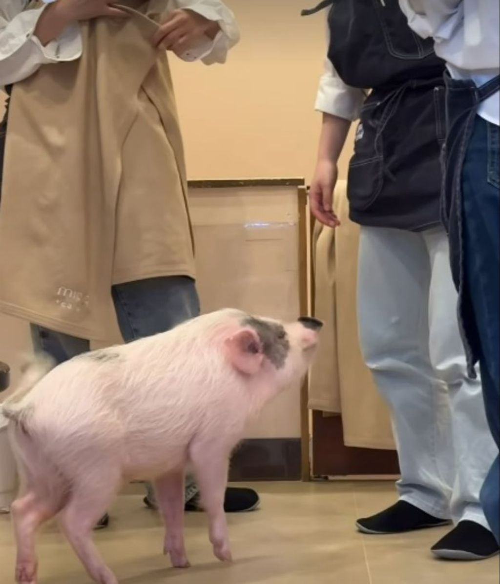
The physical length of the black sneaker @ x=230, y=501 comes to roughly 0.8 ft.
Edge to edge, the rolled-up sleeve @ x=338, y=95 spans 0.4 ft.
The width across the blue jeans @ x=133, y=321 works out to 1.5 ft.
The distance between the lens and the rolled-up sleeve @ x=338, y=95 is 9.4 ft.
